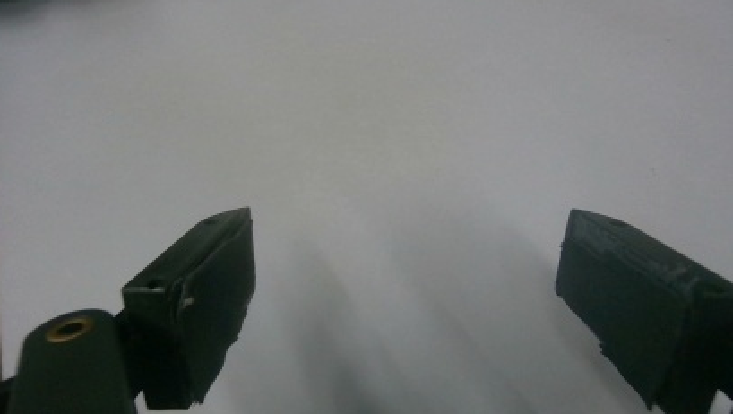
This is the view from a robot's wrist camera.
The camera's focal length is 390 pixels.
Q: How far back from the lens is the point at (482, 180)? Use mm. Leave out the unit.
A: 172
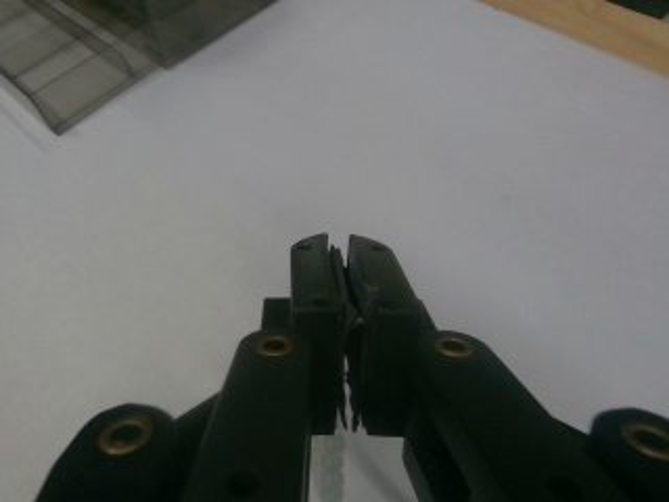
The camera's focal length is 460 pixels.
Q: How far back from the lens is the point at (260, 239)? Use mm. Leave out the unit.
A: 233
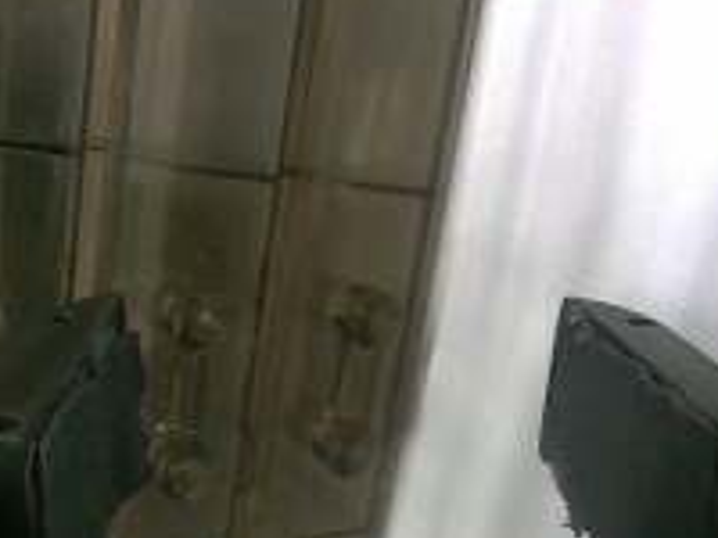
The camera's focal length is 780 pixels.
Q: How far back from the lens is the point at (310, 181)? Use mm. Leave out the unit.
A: 135
